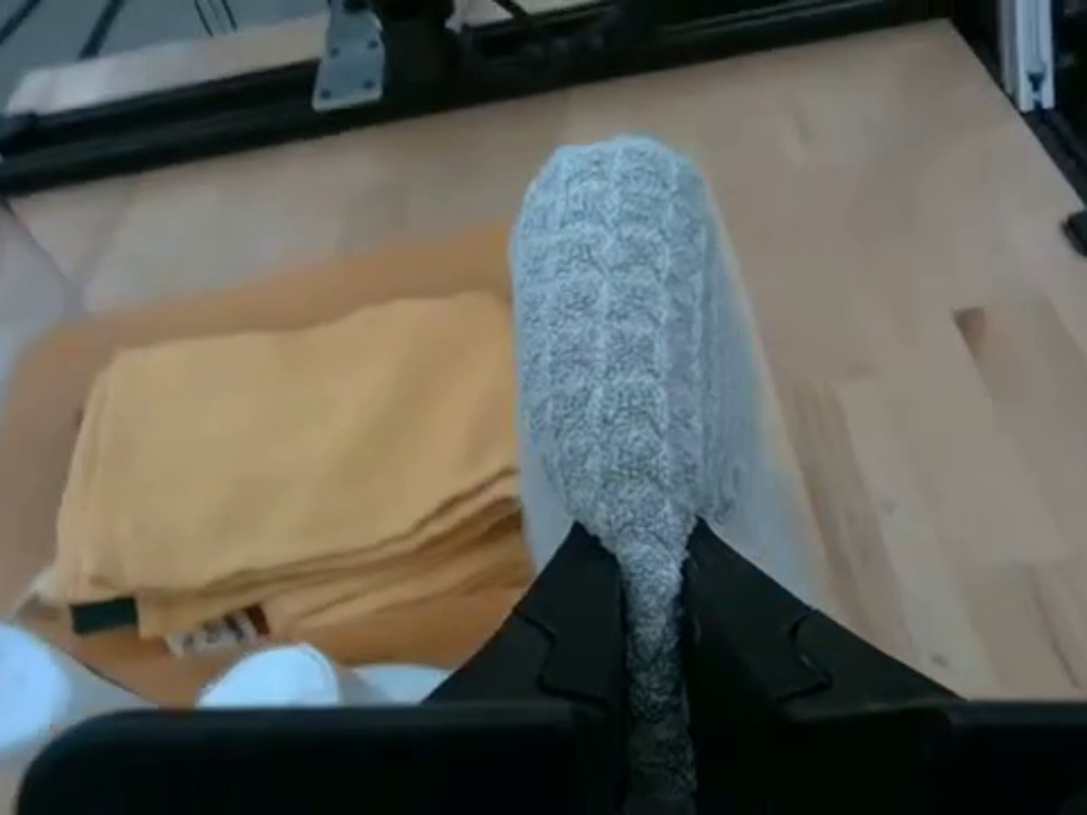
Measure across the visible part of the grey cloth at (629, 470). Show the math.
Real size ≈ 3.3 cm
Endpoints: (524, 475), (741, 465)
Size in the image = sqrt((741 - 524)^2 + (475 - 465)^2) = 217 px
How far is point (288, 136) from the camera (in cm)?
51.8
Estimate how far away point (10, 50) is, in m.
2.56
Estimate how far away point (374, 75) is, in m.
0.52
